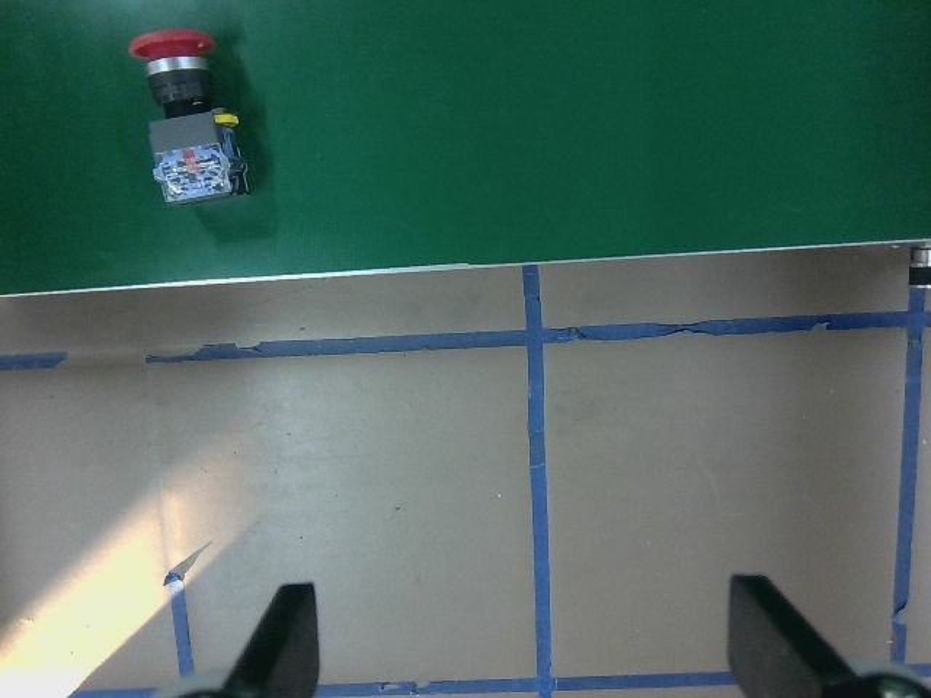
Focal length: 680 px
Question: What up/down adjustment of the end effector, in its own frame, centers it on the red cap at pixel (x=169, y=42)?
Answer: 0.186 metres up.

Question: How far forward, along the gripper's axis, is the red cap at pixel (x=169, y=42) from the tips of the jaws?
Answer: 0.185 metres.

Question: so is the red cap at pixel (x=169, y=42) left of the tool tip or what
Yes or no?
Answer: Yes.

